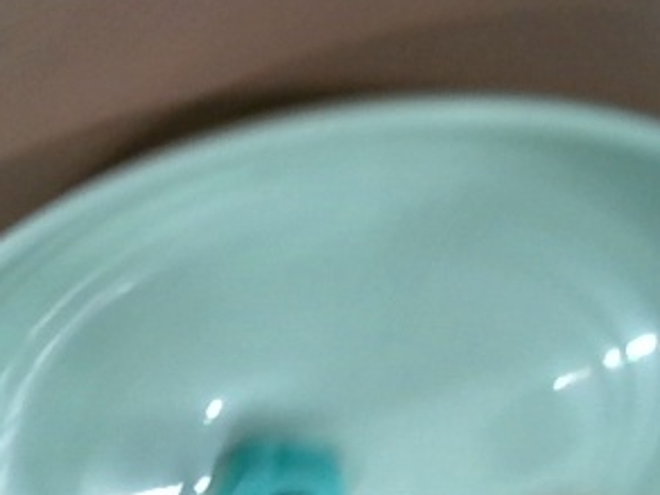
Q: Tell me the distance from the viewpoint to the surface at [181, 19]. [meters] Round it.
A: 0.12m
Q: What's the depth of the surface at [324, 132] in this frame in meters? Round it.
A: 0.11m
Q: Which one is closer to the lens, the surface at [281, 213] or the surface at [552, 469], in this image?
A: the surface at [281, 213]
